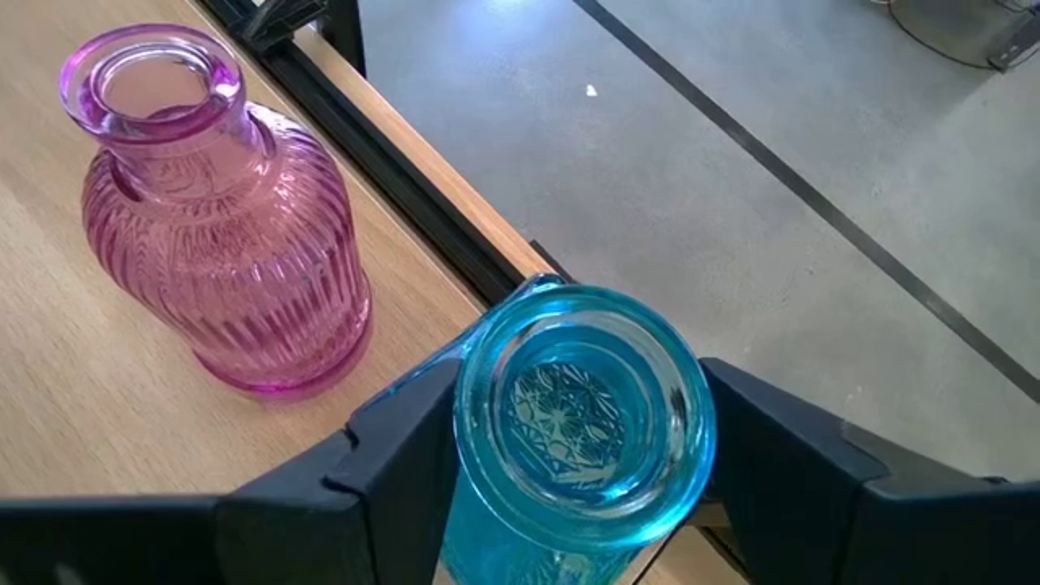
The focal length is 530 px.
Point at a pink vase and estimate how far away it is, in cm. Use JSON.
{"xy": [212, 228], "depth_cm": 11.7}
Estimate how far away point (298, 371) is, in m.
0.183
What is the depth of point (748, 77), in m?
1.806
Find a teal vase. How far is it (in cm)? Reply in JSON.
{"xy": [580, 413], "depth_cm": 9.2}
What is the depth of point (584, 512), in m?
0.083
